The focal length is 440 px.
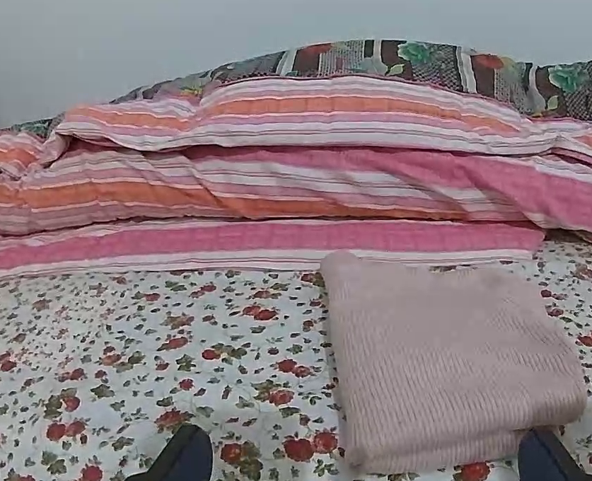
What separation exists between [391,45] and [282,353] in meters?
0.564

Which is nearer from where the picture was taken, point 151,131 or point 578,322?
point 578,322

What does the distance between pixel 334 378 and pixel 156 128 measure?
1.525ft

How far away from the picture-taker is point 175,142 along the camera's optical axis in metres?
0.601

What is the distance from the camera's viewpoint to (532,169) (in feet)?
1.855

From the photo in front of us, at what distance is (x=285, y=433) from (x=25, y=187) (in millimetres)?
637

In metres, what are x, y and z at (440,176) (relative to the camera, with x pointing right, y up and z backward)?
(0.199, 0.094, -0.582)

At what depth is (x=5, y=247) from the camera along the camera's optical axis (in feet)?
2.159

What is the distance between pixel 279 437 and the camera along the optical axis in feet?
1.022

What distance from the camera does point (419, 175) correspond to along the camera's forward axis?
0.586m

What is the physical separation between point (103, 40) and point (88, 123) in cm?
34.6

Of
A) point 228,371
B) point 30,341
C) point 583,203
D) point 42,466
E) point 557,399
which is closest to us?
point 557,399

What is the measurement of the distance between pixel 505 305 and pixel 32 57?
112.8cm

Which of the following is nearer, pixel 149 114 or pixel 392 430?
pixel 392 430

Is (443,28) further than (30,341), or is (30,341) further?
(443,28)

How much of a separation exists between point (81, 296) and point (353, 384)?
0.392 meters

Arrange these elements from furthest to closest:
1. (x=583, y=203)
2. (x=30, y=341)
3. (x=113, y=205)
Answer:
(x=113, y=205) → (x=583, y=203) → (x=30, y=341)

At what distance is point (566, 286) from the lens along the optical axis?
493 mm

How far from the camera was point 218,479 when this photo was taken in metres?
0.283

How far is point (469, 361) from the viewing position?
0.316m

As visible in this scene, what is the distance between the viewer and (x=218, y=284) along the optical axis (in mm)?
546

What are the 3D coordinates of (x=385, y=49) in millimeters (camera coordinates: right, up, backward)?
(142, 338, -696)

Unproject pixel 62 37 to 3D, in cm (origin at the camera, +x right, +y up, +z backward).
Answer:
(-56.0, 49.4, -83.9)
